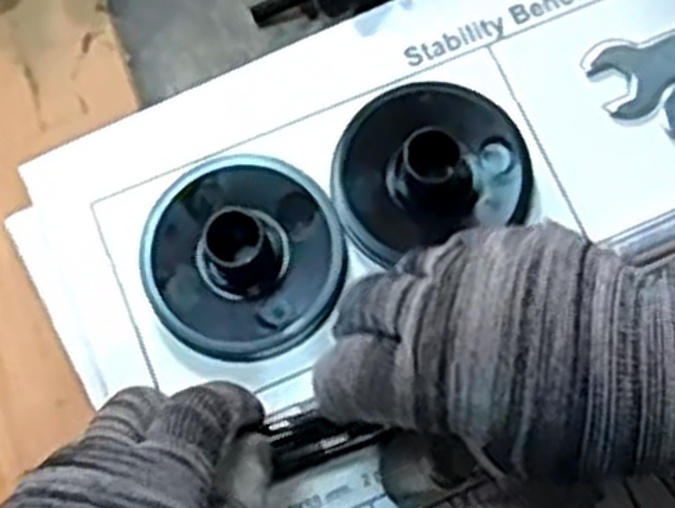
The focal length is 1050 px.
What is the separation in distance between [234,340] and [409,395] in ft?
0.315

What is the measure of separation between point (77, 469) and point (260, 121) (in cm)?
14.8

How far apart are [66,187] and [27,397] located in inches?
3.04

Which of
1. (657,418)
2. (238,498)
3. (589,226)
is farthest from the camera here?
(589,226)

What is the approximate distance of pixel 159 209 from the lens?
38.6 cm

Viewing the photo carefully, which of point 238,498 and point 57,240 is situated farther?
point 57,240

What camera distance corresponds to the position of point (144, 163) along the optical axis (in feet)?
1.291

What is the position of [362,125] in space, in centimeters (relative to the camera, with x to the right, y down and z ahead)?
(0.9, -4.8, 38.7)

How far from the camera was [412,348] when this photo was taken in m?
0.298

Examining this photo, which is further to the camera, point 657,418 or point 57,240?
point 57,240

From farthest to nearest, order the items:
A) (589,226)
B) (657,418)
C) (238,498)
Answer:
(589,226) → (238,498) → (657,418)

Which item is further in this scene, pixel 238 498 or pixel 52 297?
pixel 52 297

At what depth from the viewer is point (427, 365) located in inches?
11.67

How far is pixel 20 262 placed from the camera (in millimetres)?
396

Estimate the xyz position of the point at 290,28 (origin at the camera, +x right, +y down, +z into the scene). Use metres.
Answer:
(-0.019, -0.090, 0.411)

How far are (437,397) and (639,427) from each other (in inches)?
2.21

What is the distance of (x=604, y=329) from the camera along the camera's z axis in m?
0.294

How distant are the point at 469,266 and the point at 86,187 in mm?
160

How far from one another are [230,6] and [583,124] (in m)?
0.148

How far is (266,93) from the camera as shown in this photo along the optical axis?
0.398m

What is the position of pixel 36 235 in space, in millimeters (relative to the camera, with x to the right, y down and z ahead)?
(-111, -7, 392)

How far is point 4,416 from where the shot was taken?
15.04 inches

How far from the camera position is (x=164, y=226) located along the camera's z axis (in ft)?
1.255
